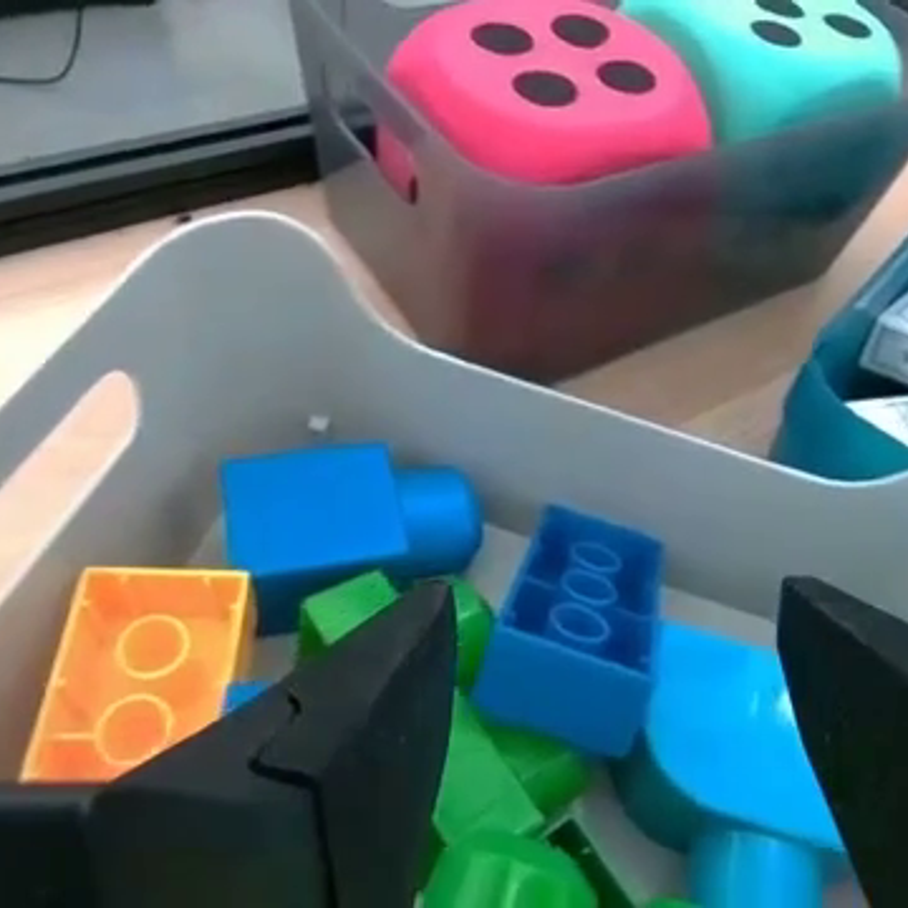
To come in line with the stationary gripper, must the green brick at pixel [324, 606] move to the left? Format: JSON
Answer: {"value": false}
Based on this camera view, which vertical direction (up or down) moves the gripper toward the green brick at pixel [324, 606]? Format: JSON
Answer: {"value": "down"}
